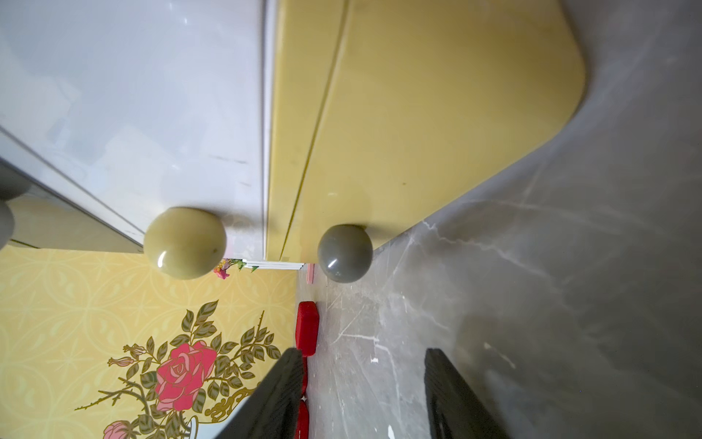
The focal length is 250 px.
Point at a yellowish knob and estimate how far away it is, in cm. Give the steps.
Position in the image: (186, 236)
Edges: (175, 277), (193, 208)
Apparent span = √((193 - 175)² + (277 - 208)²) = 71 px
True span ≈ 2.7 cm
Depth = focal length · true span / apparent span = 250 · 2.7 / 71 = 9.5 cm
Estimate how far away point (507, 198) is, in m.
0.08
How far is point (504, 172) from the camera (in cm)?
8.5
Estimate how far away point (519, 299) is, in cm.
7.7
